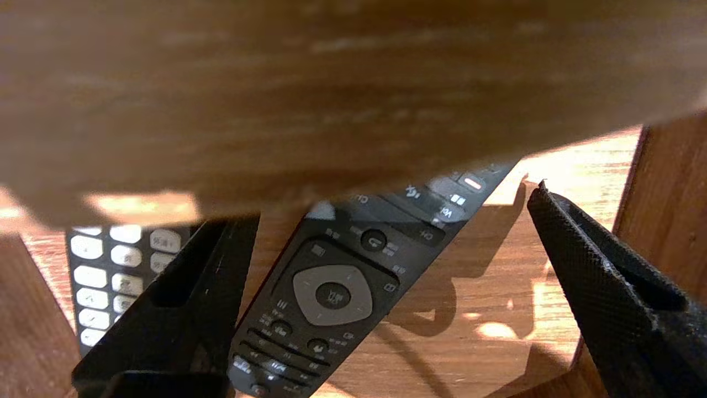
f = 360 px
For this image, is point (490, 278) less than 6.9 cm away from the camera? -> No.
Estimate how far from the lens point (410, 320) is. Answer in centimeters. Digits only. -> 16
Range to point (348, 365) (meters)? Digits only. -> 0.17
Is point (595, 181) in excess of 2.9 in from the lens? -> Yes.
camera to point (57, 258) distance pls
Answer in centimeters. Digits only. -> 15
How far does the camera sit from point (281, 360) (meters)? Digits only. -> 0.15
